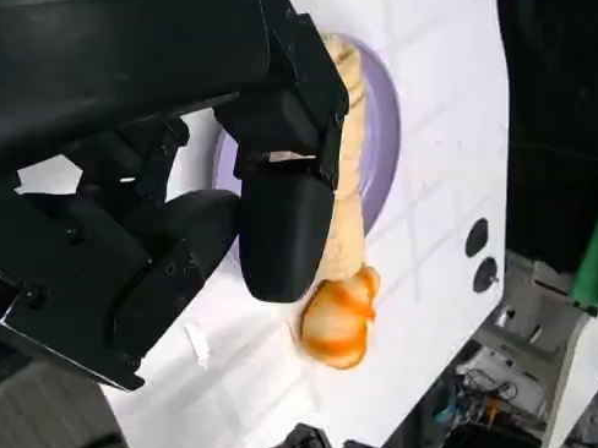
Out of the point at (488, 71) and the towel at (341, 227), the one further from the camera is the point at (488, 71).
Comparing the plate at (384, 131) with the point at (450, 305), the object at greater depth is the point at (450, 305).
The point at (449, 227) appears at a camera distance of 24.2 in.
Along the camera's viewing axis, the point at (445, 272) is 25.5 in out.
Out of the point at (585, 358) and the point at (256, 345), closest to the camera is the point at (256, 345).
The estimated depth of the point at (409, 36) from the camera is 17.4 in.
